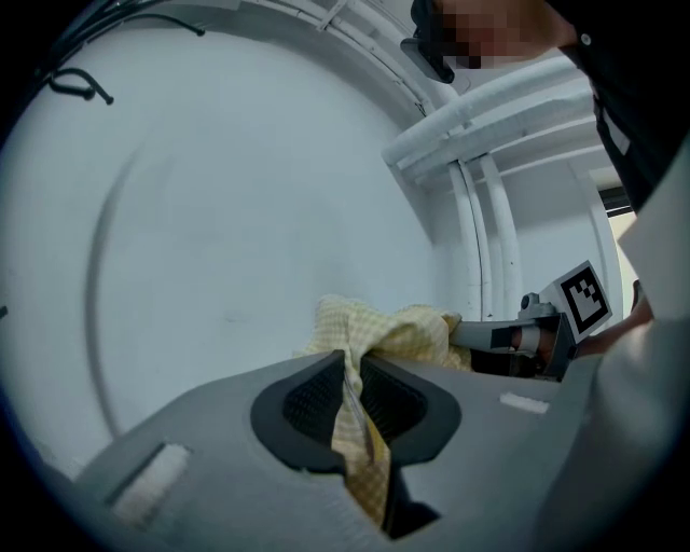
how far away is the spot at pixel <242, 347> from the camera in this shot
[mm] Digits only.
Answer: 378
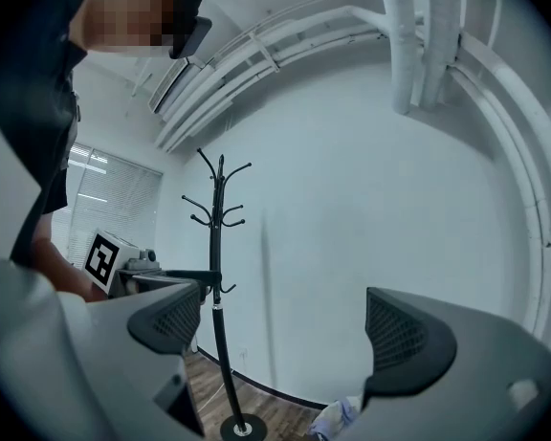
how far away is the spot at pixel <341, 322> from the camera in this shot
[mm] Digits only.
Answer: 617
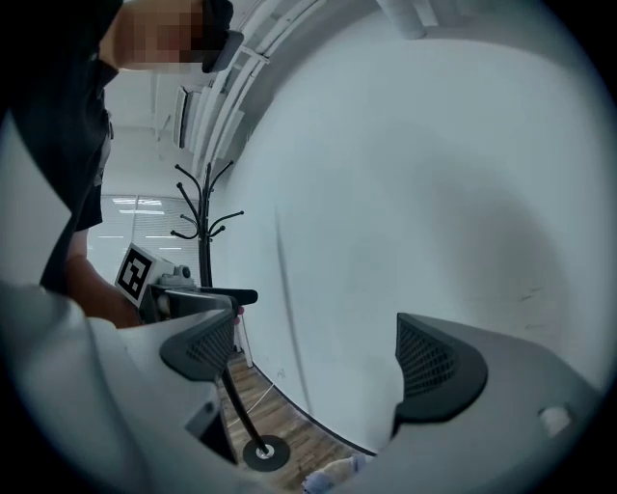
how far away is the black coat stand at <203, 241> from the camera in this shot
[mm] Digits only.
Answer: 575
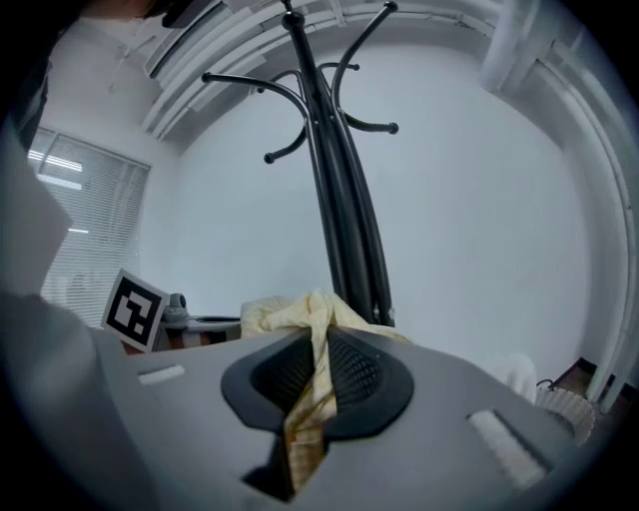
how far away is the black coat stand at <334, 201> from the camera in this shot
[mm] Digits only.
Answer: 138
